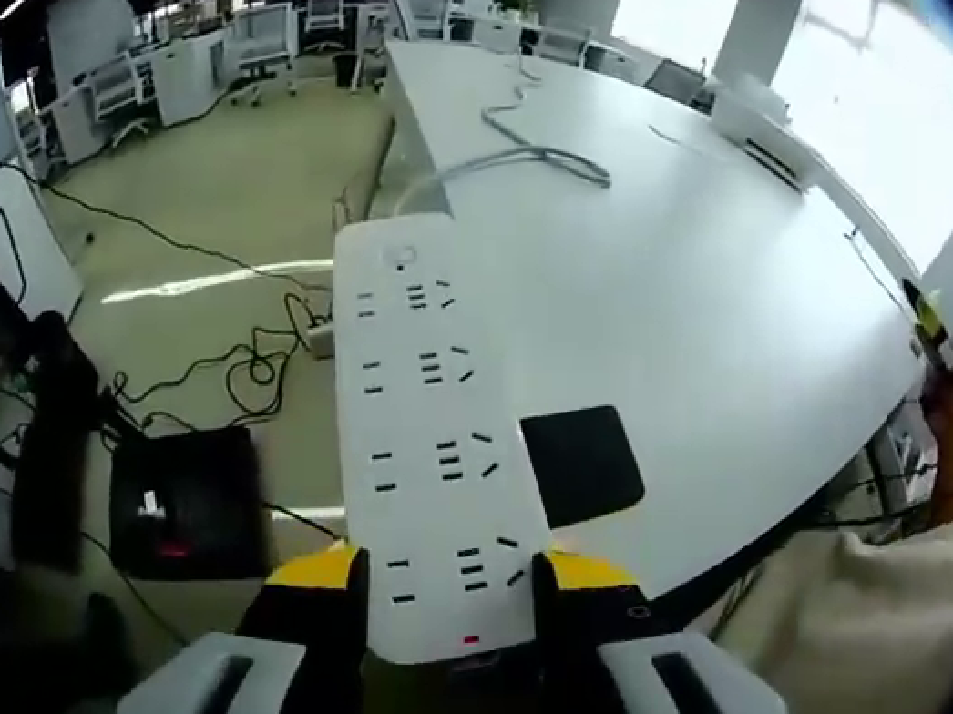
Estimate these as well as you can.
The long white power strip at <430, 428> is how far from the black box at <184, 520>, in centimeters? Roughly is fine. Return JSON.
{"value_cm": 86}
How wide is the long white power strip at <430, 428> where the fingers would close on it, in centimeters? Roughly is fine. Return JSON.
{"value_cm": 7}
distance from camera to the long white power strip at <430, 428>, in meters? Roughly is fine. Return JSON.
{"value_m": 0.15}
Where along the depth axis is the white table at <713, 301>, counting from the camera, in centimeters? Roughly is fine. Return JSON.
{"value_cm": 24}
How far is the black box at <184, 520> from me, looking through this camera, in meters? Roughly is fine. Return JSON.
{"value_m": 0.69}
